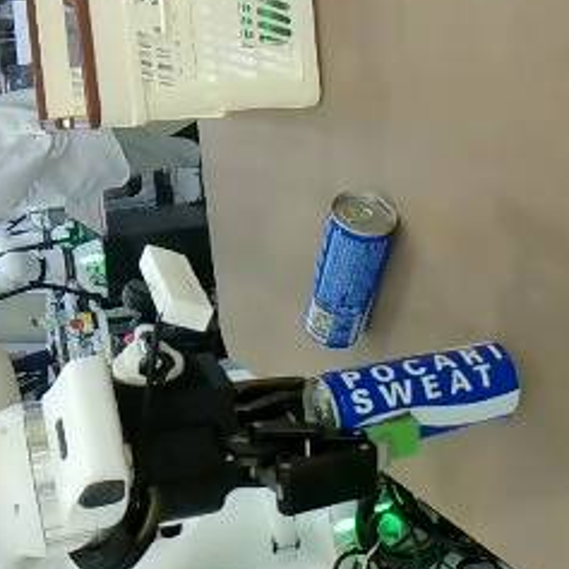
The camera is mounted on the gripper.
Prompt: is the can @ (358, 234) over 20 millimeters wide
Write 1 for yes and 0 for no.
Response: 1

Prompt: What's the depth of the can @ (358, 234) in this frame?
Response: 627 millimeters

